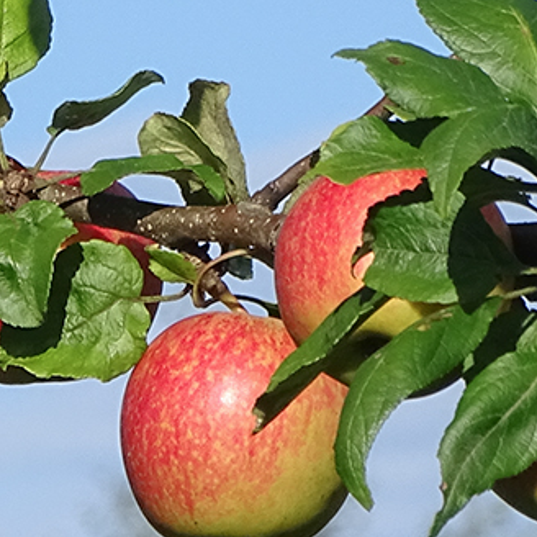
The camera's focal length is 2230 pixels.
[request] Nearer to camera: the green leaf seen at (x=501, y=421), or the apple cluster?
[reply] The green leaf
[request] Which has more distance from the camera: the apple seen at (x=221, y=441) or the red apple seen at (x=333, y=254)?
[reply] The apple
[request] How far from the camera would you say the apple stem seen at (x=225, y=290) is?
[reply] Around 82.1 cm
